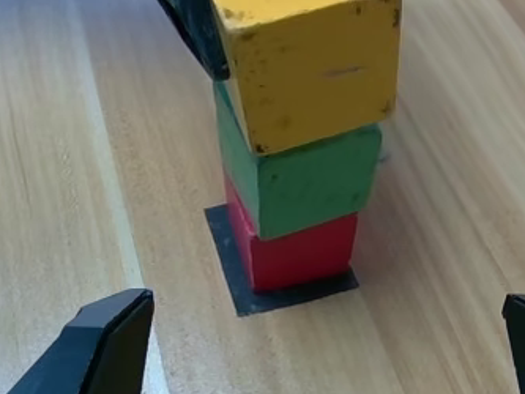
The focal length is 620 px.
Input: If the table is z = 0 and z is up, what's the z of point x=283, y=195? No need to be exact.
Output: roughly 6 centimetres
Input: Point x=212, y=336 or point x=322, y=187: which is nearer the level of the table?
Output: point x=212, y=336
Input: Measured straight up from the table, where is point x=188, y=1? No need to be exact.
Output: roughly 12 centimetres
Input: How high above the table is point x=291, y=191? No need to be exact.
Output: roughly 6 centimetres
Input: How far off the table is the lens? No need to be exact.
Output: roughly 21 centimetres
